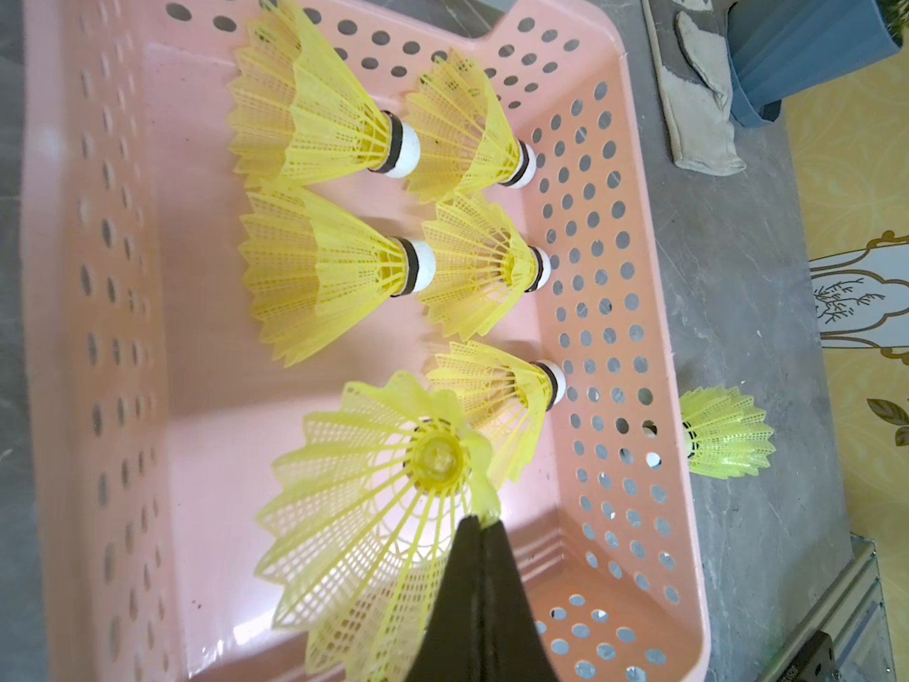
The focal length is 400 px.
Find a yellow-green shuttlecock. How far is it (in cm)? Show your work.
Position in the image: (507, 390)
Endpoints: (428, 379), (540, 432)
Span in the image = sqrt((540 - 428)^2 + (432 - 379)^2) = 124 px
Actual span: about 6.2 cm
Depth = focal length * actual span / span in the image = 400 * 6.2 / 124 = 20.0 cm
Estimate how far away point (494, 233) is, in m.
0.205
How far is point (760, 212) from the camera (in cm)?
46.7
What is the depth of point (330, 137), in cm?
15.3
